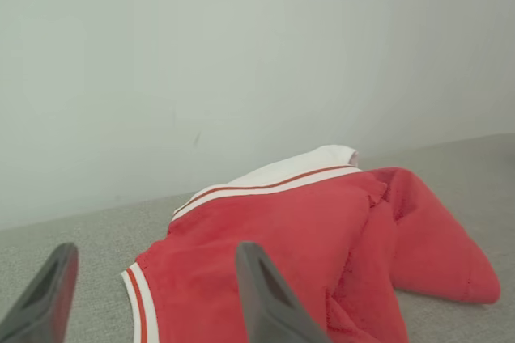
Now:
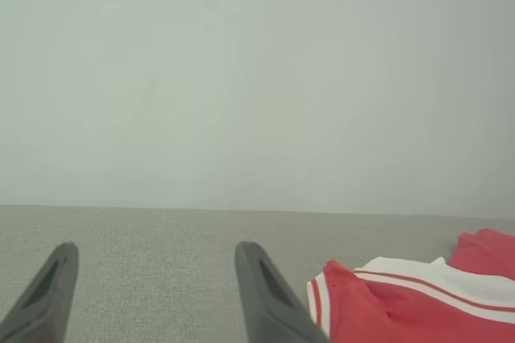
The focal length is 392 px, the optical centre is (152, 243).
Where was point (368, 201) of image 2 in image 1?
[268, 153]
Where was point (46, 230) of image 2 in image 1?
out of view
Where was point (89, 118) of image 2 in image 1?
out of view
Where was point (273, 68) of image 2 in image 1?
[124, 10]
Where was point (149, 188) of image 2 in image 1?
[6, 192]
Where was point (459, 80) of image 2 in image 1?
out of view
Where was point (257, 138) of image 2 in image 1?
[126, 104]
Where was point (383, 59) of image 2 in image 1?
out of view
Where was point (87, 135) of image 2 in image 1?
out of view
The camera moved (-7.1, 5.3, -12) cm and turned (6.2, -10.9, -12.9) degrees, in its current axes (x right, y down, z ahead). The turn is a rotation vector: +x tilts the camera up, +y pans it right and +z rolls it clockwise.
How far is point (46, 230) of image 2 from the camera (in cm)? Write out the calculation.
Match in image 1: out of view, so can't triangulate
Depth ~ 42.3 cm
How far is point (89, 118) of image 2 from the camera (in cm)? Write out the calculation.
Match in image 1: out of view, so can't triangulate
Depth ~ 60.4 cm
